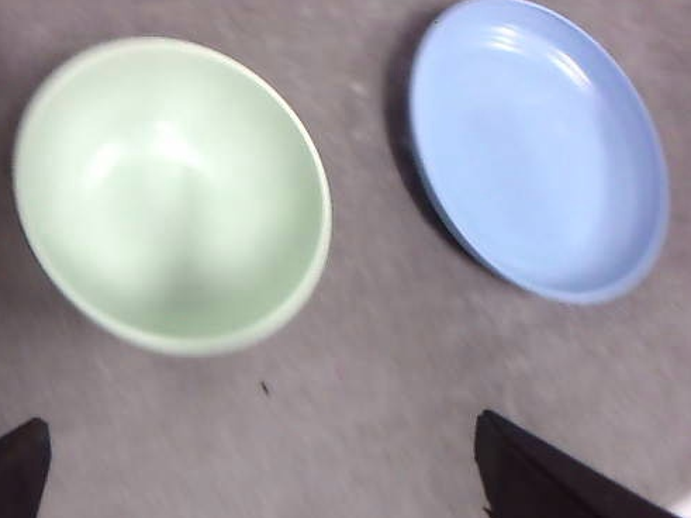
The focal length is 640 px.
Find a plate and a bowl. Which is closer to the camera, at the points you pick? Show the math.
Plate: pixel (539, 145), depth: about 43.0 cm
Bowl: pixel (173, 194), depth: about 31.8 cm
Depths: 31.8 < 43.0
Answer: bowl
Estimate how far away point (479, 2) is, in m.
0.40
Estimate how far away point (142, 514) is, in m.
0.29
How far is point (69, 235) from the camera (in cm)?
28.0
